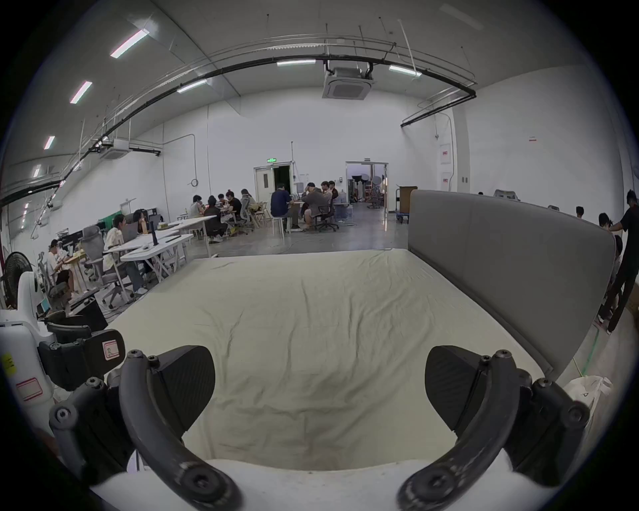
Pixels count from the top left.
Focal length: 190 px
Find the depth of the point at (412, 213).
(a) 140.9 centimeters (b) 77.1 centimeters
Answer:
(a) 140.9 centimeters
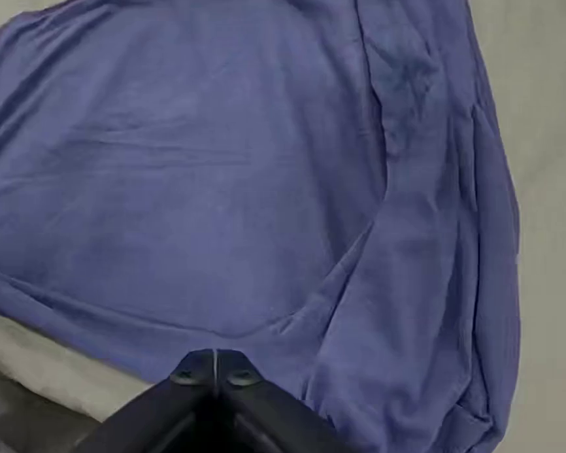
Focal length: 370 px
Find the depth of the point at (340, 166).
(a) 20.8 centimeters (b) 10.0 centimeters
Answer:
(a) 20.8 centimeters
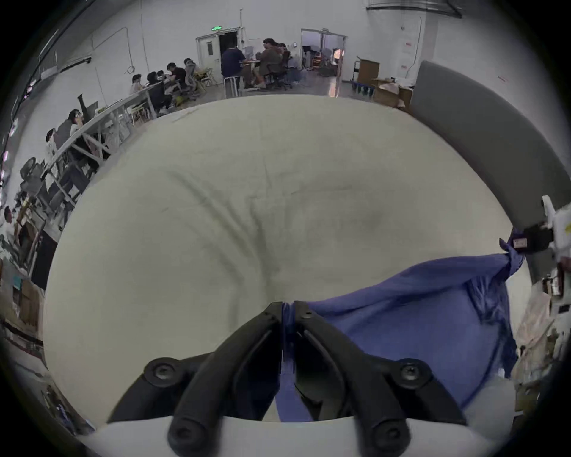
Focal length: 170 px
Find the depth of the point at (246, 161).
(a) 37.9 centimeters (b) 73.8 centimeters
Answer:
(a) 37.9 centimeters
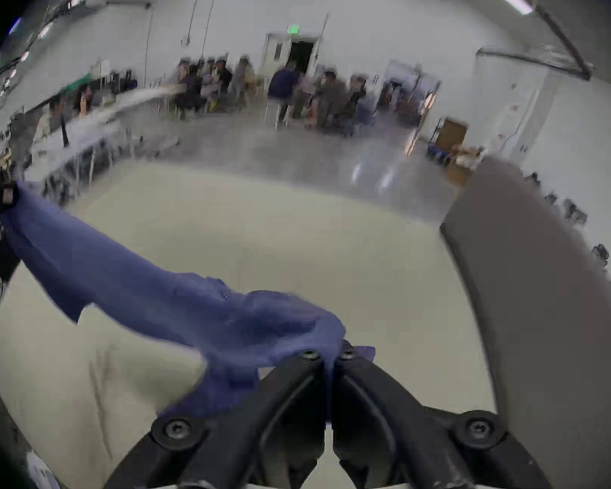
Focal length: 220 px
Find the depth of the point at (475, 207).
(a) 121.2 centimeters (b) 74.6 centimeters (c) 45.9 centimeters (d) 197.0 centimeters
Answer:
(b) 74.6 centimeters
